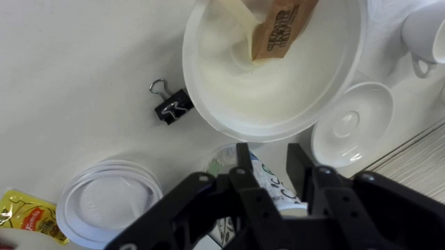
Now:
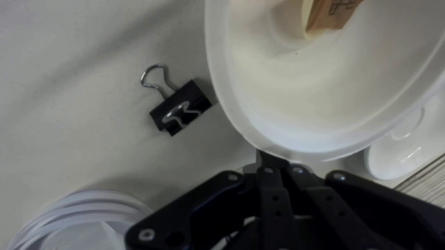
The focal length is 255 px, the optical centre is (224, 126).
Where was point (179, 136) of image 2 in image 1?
[173, 125]
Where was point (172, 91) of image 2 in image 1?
[169, 95]
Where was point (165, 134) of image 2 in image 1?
[164, 124]
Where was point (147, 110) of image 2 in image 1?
[153, 107]
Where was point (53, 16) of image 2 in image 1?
[102, 51]
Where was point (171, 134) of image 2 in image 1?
[168, 124]
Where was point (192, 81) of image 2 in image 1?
[181, 89]
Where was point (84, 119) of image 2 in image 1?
[114, 111]
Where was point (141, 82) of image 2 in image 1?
[150, 89]
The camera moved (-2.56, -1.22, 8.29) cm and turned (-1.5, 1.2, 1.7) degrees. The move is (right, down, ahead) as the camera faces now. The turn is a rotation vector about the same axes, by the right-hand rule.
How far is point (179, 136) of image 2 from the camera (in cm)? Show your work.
In image 1: (173, 125)
Lens distortion: small
Corrected for the turn = (173, 125) rotated by (1.5, -1.2, -1.7) degrees = (167, 120)
Parallax in y = 120 - 136 = -16 px
Pixels from centre = 120 - 126 = -6 px
Depth = (focal length * move down - pixels from centre * move ahead) / parallax = (255 * (-1.22) - (-6) * 8.29) / (-16) = (-311.1 - (-49.74)) / (-16) = -261.36 / (-16) = 16.3 cm
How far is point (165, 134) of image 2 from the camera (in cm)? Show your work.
In image 1: (164, 124)
Lens distortion: small
Corrected for the turn = (164, 124) rotated by (1.5, -1.2, -1.7) degrees = (158, 119)
Parallax in y = 119 - 134 = -15 px
Pixels from centre = 119 - 126 = -7 px
Depth = (focal length * move down - pixels from centre * move ahead) / parallax = (255 * (-1.22) - (-7) * 8.29) / (-15) = (-311.1 - (-58.03)) / (-15) = -253.07 / (-15) = 16.9 cm
